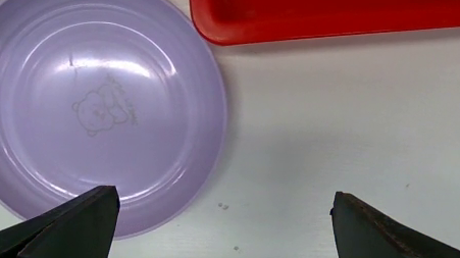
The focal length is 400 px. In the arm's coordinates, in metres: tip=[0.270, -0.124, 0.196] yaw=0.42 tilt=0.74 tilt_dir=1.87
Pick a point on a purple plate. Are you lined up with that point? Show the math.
Purple plate: at (88, 84)
Spot straight below the gripper: (207, 142)
Gap right in the image ≈ -0.093 m
Gap up in the image ≈ 0.045 m
Image right, in the arm's axes = (cos(yaw), sin(yaw)) = (cos(0.42), sin(0.42)) = (0.913, 0.408)
Image up, in the arm's axes = (-sin(yaw), cos(yaw)) = (-0.408, 0.913)
Move = gap right * image right + gap up * image up = -0.093 * (0.913, 0.408) + 0.045 * (-0.408, 0.913) = (-0.103, 0.003) m
Goal = tip + move = (0.270, -0.124) + (-0.103, 0.003) = (0.167, -0.121) m
Length of the move = sqrt((-0.103)^2 + 0.003^2) = 0.103 m
Lined up (within 0.02 m)? 0.103 >= 0.02, so no
